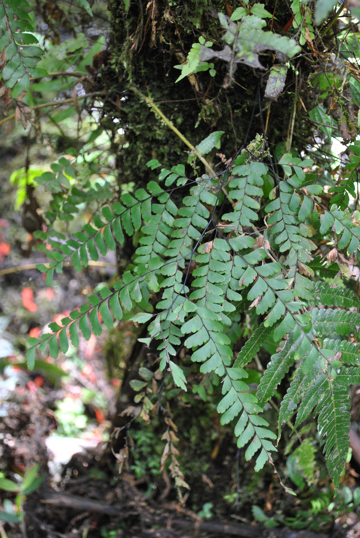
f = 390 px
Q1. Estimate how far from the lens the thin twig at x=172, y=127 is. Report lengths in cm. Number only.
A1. 39.9

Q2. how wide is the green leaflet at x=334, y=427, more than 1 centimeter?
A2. yes

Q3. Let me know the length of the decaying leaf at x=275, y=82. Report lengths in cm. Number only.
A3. 3.3

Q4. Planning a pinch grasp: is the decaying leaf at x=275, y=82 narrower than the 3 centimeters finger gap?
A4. yes

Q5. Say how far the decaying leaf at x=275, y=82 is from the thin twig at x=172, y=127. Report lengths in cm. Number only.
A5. 11.0

